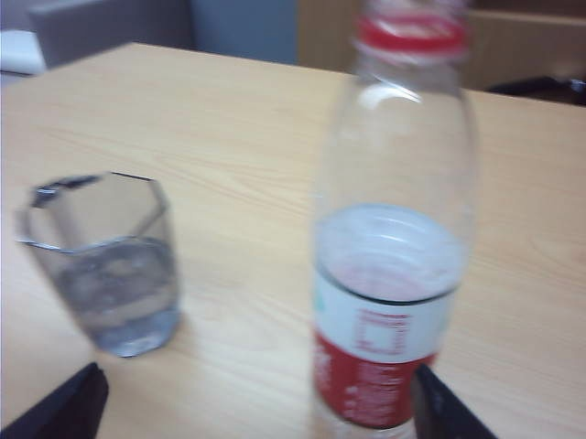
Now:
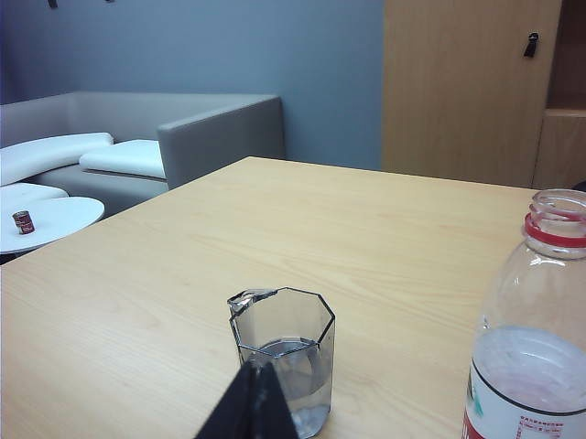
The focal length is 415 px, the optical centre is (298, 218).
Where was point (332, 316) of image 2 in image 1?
[164, 204]
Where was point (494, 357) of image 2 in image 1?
[334, 237]
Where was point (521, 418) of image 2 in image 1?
[362, 311]
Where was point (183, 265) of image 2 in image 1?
[28, 163]
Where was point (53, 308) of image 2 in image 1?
out of view
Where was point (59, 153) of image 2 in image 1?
out of view
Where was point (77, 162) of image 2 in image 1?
out of view
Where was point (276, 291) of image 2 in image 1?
[100, 178]
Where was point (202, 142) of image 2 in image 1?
[88, 31]
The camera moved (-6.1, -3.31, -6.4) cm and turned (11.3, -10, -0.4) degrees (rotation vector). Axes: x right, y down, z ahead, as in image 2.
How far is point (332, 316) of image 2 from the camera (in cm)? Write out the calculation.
In image 1: (164, 204)
Lens distortion: small
Corrected for the turn = (164, 204) rotated by (-11.3, 10, 0.4) degrees = (239, 285)
Shift in x = 239 − 332 = -93 px
Pixels from centre = 239 − 298 = -59 px
Depth = (focal length × move right − pixels from centre × move ahead) ÷ shift = (415 × (-6.1) − (-59) × (-6.4)) ÷ (-93) = (-2531.5 − 377.6) ÷ (-93) = -2909.1 ÷ (-93) = 31.3 cm
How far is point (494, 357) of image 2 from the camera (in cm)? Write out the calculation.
In image 1: (334, 237)
Lens distortion: small
Corrected for the turn = (334, 237) rotated by (-11.3, 10, 0.4) degrees = (411, 324)
Shift in x = 411 − 494 = -83 px
Pixels from centre = 411 − 298 = 113 px
Depth = (focal length × move right − pixels from centre × move ahead) ÷ shift = (415 × (-6.1) − 113 × (-6.4)) ÷ (-83) = (-2531.5 − (-723.2)) ÷ (-83) = -1808.3 ÷ (-83) = 21.8 cm
